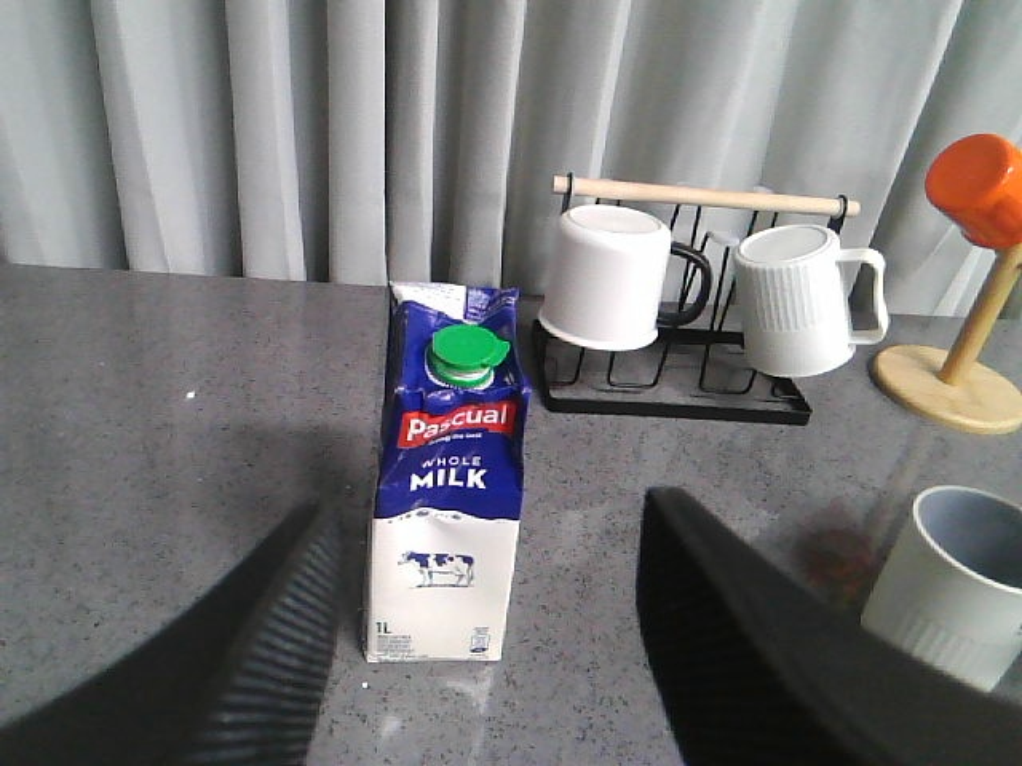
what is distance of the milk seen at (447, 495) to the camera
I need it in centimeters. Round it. 38 centimeters.
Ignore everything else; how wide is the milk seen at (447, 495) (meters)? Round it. 0.07 meters.
